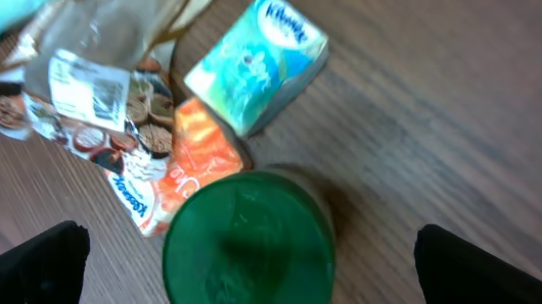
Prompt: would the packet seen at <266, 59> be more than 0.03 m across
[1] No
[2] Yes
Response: 2

